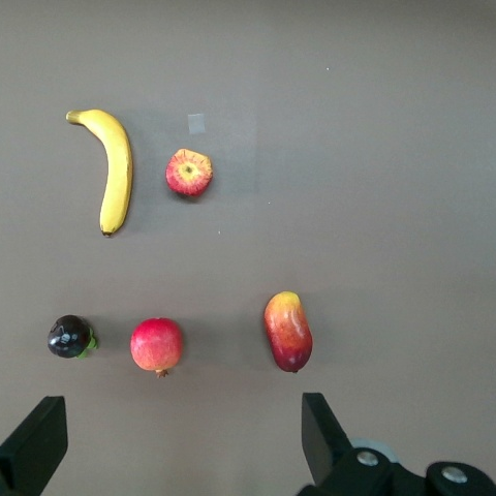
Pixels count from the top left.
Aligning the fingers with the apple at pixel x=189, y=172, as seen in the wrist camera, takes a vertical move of fourteen centimetres up.
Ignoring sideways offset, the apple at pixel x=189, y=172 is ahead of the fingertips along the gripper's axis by forty centimetres.
